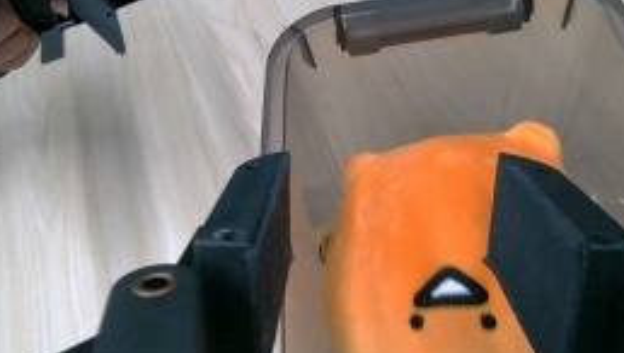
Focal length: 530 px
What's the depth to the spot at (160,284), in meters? Roughly 0.069 meters from the viewpoint.
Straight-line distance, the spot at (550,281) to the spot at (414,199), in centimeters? About 14.2 centimeters apart.
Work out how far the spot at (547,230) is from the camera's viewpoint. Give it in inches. 3.1 inches from the camera.
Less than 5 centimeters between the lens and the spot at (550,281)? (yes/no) No
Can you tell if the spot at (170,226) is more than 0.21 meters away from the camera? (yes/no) Yes
